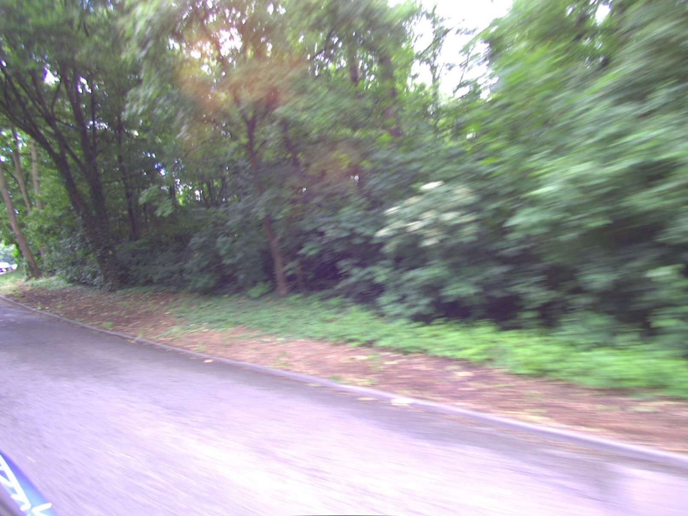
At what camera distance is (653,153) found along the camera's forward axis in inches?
166

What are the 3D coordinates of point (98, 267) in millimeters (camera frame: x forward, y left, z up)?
(15128, 8621, -336)

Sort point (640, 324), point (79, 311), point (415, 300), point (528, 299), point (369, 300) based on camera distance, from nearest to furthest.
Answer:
1. point (640, 324)
2. point (528, 299)
3. point (415, 300)
4. point (369, 300)
5. point (79, 311)

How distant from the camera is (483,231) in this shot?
6.06 meters

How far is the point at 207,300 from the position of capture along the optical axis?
11.8 m

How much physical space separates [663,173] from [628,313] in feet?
5.26

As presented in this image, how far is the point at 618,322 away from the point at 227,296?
30.2 feet

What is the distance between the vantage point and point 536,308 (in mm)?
5651

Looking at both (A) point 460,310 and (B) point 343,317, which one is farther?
(B) point 343,317

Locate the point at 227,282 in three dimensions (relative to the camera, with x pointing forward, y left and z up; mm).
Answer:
(13124, 3560, -728)

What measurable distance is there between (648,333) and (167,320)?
9.44 meters

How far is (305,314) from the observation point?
8.46 metres

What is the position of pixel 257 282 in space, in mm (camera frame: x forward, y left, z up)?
(12276, 2455, -681)

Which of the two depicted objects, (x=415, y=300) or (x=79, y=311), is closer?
(x=415, y=300)

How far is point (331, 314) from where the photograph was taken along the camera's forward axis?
7.80m

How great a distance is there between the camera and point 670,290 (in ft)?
14.9

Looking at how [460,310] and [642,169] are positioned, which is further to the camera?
[460,310]

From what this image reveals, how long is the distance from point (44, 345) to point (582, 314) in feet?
30.6

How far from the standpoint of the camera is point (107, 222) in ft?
49.7

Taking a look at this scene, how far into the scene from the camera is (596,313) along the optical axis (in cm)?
554

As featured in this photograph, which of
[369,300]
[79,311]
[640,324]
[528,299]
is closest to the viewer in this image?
[640,324]

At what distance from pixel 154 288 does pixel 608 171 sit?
13632mm

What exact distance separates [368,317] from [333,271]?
4799 mm
